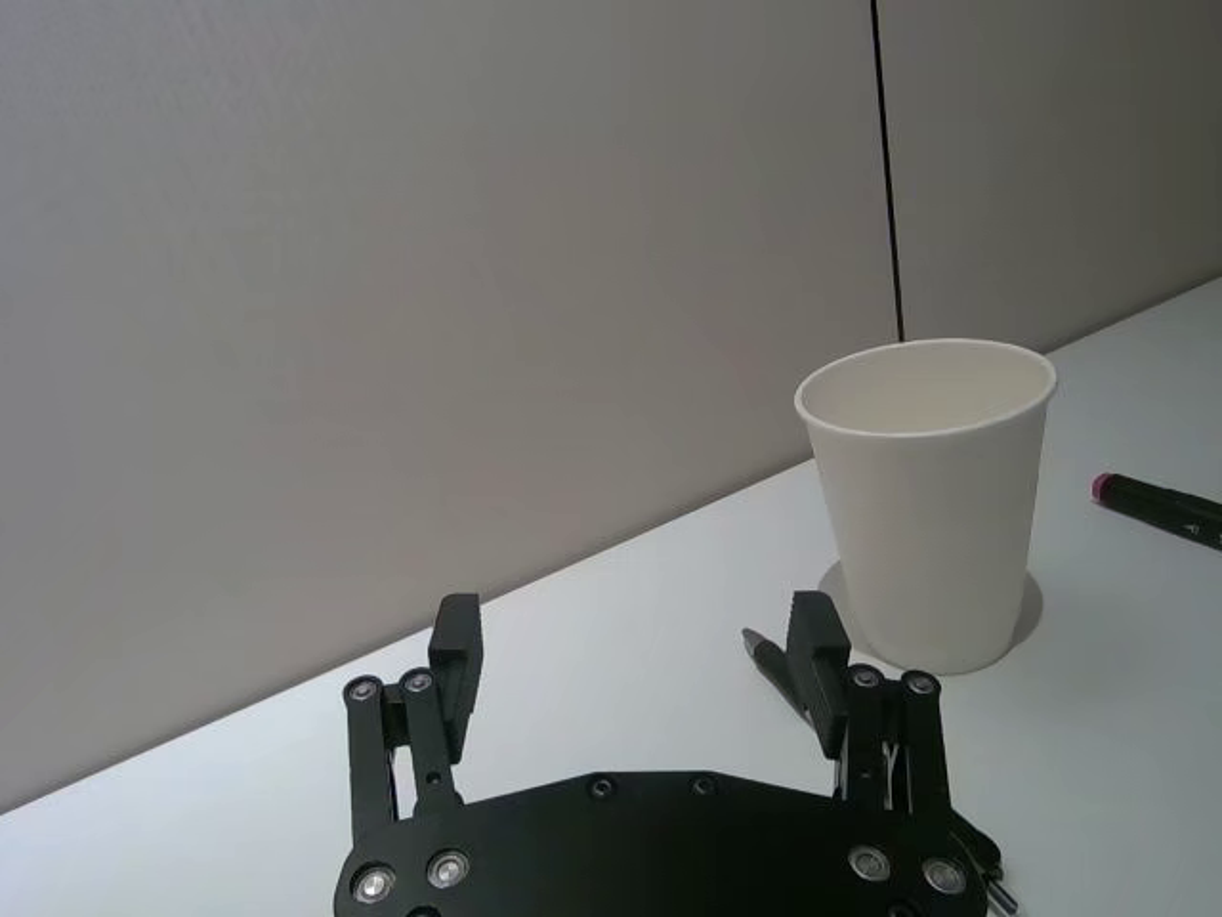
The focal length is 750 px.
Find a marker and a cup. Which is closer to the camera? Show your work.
Marker: at (1190, 516), depth ~ 32.3 cm
Cup: at (948, 558), depth ~ 26.3 cm
Depths: 26.3 < 32.3
Closer to the camera: cup
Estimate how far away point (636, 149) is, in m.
0.375
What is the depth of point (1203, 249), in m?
0.576
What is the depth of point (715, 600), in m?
0.372
